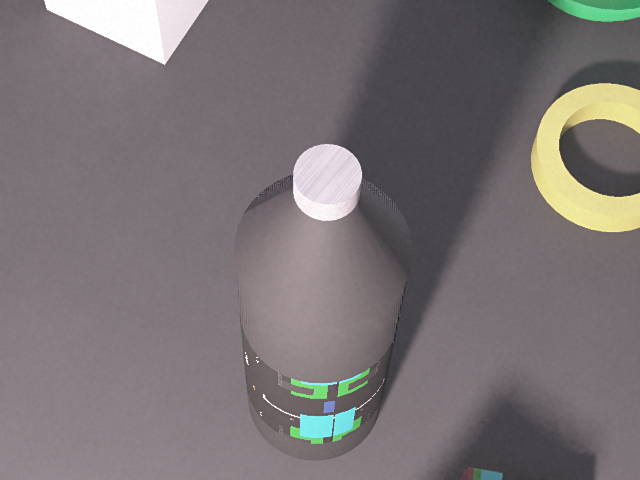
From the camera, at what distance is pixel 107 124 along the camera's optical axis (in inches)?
36.49

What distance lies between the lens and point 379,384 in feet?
2.439

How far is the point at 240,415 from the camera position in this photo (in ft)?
2.748

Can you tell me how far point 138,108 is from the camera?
0.933 metres

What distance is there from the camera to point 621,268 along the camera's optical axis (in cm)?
88.8

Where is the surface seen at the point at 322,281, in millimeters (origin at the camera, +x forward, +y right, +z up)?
(596, 1, -19)

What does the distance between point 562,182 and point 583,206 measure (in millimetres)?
22

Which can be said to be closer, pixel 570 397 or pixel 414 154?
pixel 570 397

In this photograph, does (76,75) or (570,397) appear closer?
(570,397)

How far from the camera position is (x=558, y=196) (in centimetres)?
89.0

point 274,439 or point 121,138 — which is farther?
point 121,138

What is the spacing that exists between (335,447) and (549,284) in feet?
0.636

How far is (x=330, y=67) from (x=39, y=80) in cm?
21.4

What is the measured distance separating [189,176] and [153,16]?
11.4cm

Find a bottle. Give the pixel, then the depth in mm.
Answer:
(320,303), 604 mm

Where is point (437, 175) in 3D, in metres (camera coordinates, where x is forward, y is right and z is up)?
(0.915, 0.084, 0.046)

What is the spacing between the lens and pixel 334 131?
36.56 inches

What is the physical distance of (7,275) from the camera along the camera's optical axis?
0.876 meters
